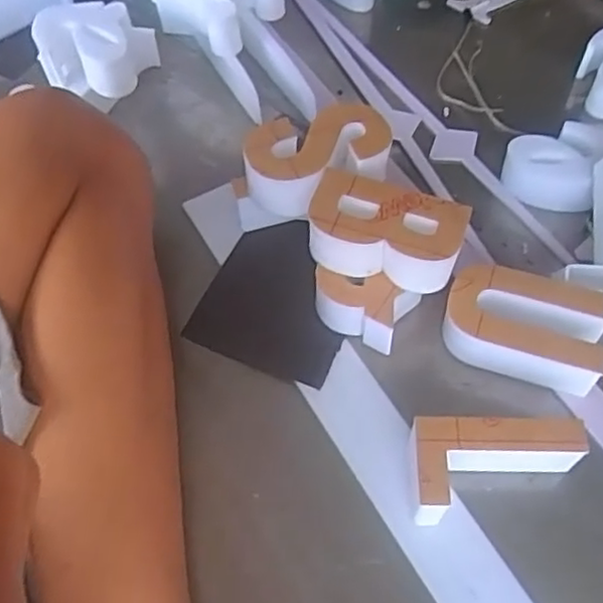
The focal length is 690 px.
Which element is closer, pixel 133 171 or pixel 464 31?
pixel 133 171

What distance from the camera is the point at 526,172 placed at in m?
0.573

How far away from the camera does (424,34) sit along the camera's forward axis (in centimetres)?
69.8

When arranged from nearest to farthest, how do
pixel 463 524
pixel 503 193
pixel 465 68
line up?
pixel 463 524
pixel 503 193
pixel 465 68

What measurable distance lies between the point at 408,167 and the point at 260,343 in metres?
0.226

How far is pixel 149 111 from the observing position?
27.18 inches

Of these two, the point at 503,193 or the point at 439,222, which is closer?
the point at 439,222

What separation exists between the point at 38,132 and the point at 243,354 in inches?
8.18

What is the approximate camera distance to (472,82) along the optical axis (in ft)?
2.197

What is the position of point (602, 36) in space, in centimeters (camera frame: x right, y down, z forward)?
(29.0, -25.5, 63.2)

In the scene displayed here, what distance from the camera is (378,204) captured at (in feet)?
1.571

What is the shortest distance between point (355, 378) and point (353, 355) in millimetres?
17

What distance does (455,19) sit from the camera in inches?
27.71

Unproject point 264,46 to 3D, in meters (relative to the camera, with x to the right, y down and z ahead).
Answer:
(-0.035, -0.237, 0.629)

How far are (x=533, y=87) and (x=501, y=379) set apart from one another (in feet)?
1.063

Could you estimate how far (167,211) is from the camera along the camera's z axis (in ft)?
1.961

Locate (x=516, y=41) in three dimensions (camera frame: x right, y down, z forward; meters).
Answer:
(0.225, -0.271, 0.691)

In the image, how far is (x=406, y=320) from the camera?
53.3 cm

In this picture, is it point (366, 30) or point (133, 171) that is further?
point (366, 30)

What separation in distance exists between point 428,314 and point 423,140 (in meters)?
0.182

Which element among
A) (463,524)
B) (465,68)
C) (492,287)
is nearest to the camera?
(463,524)

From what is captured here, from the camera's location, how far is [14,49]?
70.5cm

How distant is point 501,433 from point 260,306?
8.13 inches
